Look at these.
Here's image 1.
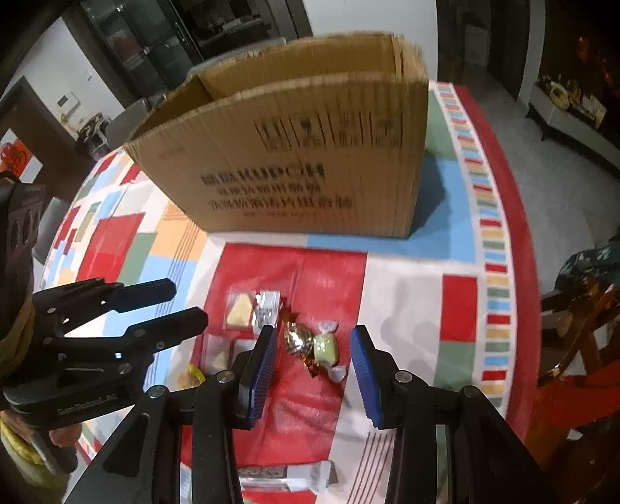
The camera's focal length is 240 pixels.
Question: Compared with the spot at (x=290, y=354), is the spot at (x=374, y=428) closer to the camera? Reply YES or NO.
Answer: YES

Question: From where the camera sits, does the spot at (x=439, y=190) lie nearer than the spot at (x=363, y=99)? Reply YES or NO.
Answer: NO

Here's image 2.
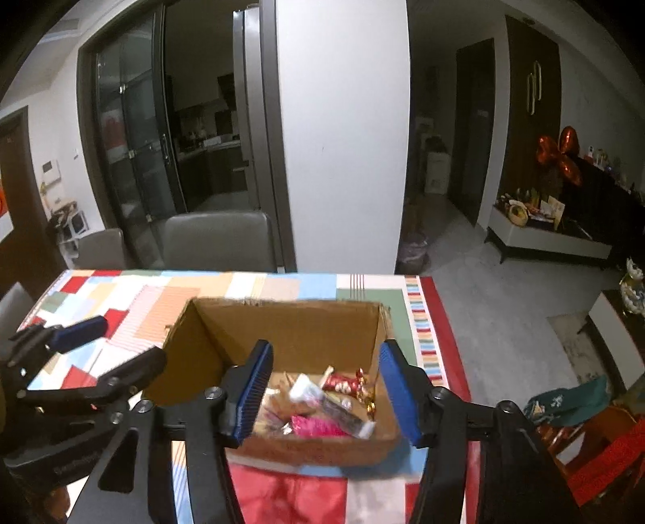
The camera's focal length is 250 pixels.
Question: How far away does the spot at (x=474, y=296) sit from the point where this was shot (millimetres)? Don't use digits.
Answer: one thousand five hundred three millimetres

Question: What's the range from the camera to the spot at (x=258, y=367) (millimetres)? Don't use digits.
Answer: ninety-six millimetres

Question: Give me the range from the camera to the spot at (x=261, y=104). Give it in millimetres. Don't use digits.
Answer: one thousand twenty-five millimetres

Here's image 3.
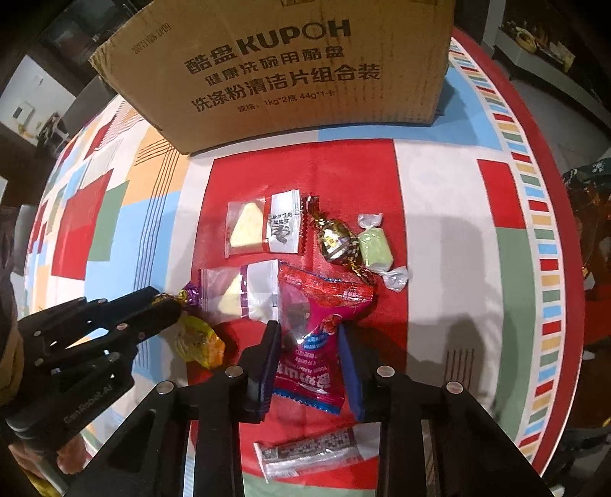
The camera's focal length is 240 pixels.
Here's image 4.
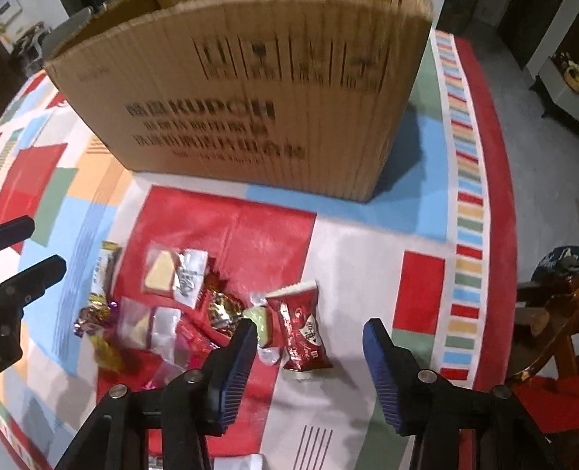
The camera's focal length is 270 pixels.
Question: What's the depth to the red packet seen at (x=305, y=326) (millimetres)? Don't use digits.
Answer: one hundred sixty-three millimetres

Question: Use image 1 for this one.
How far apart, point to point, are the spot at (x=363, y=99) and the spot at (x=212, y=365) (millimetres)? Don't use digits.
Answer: two hundred thirty-eight millimetres

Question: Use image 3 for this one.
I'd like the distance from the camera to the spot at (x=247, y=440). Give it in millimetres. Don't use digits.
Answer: one hundred thirty-five millimetres

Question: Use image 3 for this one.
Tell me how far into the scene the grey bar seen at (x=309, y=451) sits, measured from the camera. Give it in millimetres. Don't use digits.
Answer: one hundred twelve millimetres

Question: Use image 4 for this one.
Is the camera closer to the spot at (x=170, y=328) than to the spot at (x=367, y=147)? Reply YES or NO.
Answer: NO

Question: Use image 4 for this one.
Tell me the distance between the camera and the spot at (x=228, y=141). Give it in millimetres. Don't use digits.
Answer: one hundred sixty-three millimetres

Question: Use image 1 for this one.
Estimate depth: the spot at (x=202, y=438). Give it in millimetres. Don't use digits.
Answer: forty-eight millimetres

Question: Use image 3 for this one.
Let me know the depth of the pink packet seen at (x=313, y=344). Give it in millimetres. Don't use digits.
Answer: one hundred eleven millimetres

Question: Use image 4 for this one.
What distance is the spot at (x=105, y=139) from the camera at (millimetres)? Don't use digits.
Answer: one hundred eighty-two millimetres

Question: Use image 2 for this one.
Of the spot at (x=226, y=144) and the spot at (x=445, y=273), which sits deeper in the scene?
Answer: the spot at (x=226, y=144)

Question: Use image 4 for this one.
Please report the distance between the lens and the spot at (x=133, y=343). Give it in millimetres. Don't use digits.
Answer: one hundred seventy-five millimetres

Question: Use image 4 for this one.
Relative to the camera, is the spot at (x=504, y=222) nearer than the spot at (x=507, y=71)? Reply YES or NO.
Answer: YES

